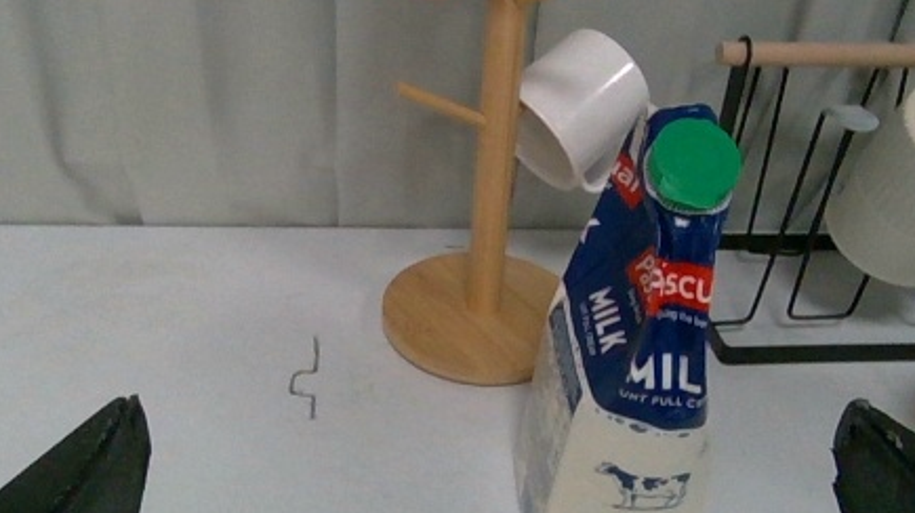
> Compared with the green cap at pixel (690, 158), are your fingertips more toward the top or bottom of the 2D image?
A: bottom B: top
A
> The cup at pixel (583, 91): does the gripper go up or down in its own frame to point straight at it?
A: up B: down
B
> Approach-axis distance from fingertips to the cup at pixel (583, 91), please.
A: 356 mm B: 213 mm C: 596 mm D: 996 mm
A
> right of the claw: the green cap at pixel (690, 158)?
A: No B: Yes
B
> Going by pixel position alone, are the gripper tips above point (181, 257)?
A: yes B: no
B
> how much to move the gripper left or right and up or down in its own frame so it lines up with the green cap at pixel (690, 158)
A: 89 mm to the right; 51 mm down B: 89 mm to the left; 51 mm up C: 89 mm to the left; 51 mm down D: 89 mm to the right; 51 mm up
A
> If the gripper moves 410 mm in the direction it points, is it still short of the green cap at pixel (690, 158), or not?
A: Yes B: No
B
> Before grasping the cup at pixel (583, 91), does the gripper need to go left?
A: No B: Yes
A
